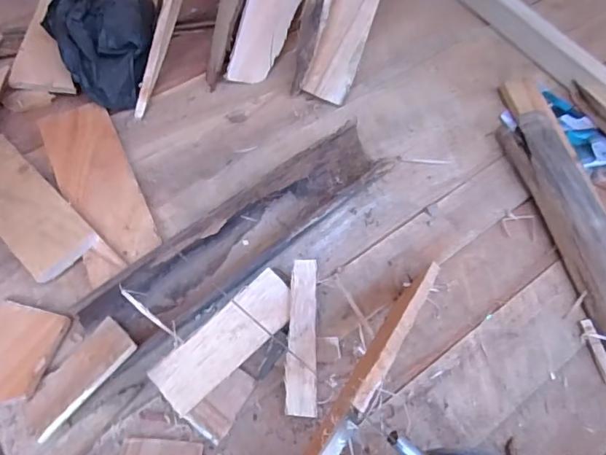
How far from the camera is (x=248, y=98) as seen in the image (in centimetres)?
80.6

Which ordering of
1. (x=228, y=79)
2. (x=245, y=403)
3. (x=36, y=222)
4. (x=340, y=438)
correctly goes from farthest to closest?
(x=228, y=79)
(x=36, y=222)
(x=245, y=403)
(x=340, y=438)

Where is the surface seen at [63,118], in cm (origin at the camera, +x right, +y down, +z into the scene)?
(-34.4, -15.6, 74.1)

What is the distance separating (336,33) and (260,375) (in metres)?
0.501

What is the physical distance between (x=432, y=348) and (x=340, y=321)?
0.112 meters

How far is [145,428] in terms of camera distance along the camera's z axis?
1.815 ft

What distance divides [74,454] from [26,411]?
80 millimetres

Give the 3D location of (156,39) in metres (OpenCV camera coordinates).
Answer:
(-0.208, -0.265, 0.729)

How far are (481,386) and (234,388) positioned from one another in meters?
0.278

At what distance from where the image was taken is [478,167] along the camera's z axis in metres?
0.745

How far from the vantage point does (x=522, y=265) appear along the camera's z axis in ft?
2.195

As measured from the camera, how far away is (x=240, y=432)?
553 millimetres

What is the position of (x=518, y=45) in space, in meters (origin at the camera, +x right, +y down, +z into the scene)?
(0.372, -0.314, 0.892)

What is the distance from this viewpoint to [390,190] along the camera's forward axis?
0.720 meters

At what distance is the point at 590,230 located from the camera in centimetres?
64.8

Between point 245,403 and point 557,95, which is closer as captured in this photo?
point 245,403

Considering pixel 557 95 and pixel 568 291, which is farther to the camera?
pixel 557 95

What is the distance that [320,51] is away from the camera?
778mm

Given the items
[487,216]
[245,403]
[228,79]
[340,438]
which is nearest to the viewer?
[340,438]

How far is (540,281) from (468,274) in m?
0.091

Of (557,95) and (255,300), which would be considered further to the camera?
(557,95)

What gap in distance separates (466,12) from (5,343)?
35.53 inches

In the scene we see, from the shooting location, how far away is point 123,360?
1.745 ft
